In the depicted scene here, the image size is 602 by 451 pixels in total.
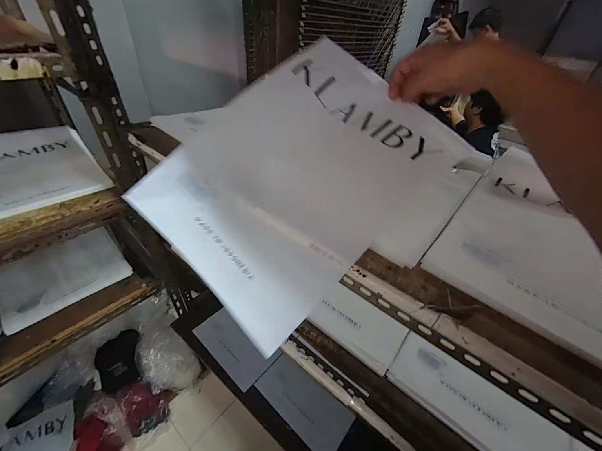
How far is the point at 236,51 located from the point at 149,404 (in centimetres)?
182.3

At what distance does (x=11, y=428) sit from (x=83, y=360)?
1.050 ft

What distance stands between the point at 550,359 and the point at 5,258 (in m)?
0.906

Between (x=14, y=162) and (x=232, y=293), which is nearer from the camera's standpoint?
(x=232, y=293)

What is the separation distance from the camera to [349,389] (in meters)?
0.528

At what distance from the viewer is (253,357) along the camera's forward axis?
2.944ft

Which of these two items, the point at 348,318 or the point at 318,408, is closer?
the point at 348,318

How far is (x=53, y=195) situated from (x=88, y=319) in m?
0.364

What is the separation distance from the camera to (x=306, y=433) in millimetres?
775

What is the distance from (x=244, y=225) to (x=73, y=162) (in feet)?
2.551

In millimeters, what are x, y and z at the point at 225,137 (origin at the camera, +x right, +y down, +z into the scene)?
(-114, -133, 392)

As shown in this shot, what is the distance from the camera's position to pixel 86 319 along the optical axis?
0.764 metres

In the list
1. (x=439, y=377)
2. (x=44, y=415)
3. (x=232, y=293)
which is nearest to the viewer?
(x=232, y=293)

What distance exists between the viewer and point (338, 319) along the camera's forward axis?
0.649m

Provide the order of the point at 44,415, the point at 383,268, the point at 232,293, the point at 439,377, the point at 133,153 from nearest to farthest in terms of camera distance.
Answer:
the point at 383,268, the point at 232,293, the point at 439,377, the point at 133,153, the point at 44,415

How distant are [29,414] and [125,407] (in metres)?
0.415

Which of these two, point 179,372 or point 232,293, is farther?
point 179,372

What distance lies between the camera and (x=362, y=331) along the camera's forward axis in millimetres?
626

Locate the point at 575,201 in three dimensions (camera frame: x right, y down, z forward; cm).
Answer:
(24.5, -2.2, 23.1)

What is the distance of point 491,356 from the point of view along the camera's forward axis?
24.6 cm

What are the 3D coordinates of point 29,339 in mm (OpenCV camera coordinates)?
(-756, 317, 736)

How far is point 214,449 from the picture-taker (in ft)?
3.680

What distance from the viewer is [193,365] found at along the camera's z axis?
1.193 m
